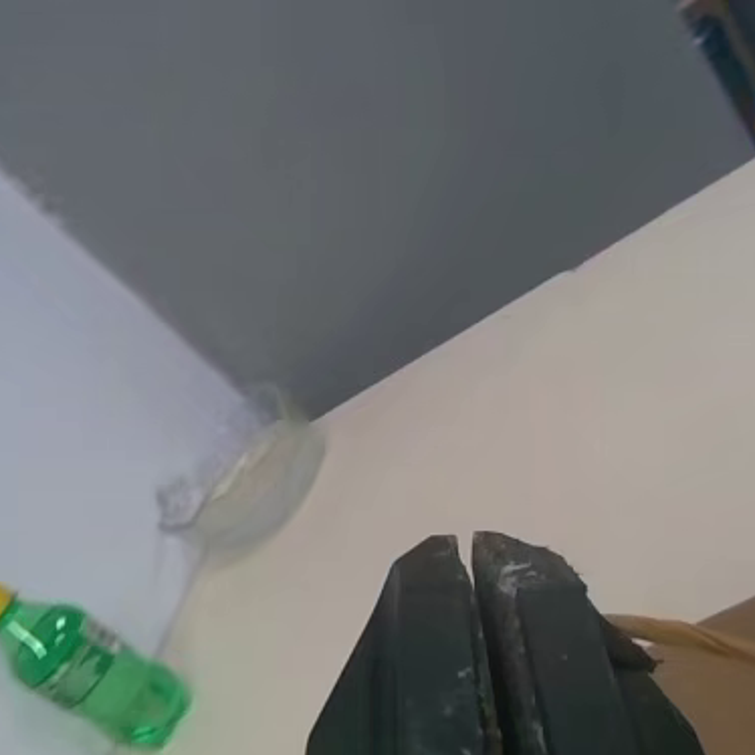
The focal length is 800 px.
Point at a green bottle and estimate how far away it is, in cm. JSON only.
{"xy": [63, 655], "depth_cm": 51.8}
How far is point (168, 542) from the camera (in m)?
0.73
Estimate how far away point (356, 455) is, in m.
0.67
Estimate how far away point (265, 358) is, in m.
0.85
